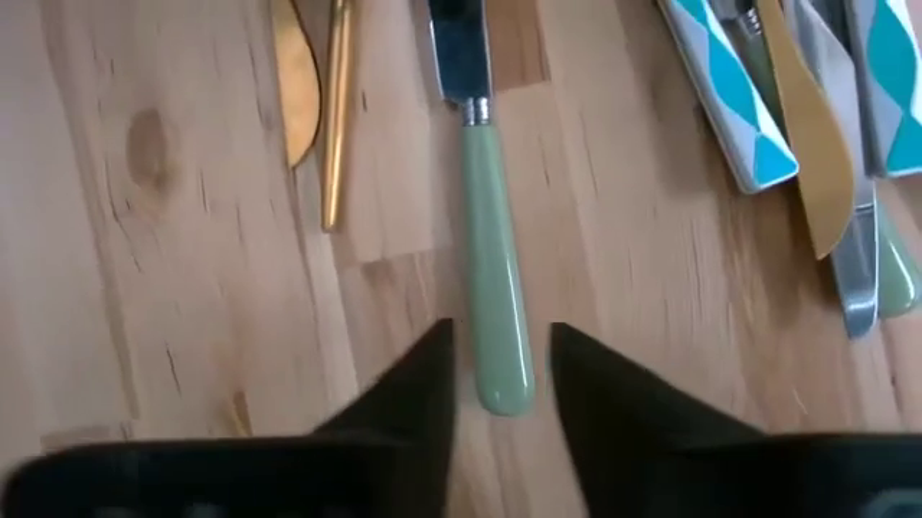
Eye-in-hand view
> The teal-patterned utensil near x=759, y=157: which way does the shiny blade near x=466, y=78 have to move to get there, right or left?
right
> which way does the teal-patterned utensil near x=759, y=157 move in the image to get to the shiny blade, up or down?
up
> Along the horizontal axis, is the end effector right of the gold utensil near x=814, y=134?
nope
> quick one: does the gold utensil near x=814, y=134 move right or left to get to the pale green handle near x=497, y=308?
left
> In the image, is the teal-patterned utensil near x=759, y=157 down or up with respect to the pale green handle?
up
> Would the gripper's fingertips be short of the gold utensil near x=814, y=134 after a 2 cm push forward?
yep
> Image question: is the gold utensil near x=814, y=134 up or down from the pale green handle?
up
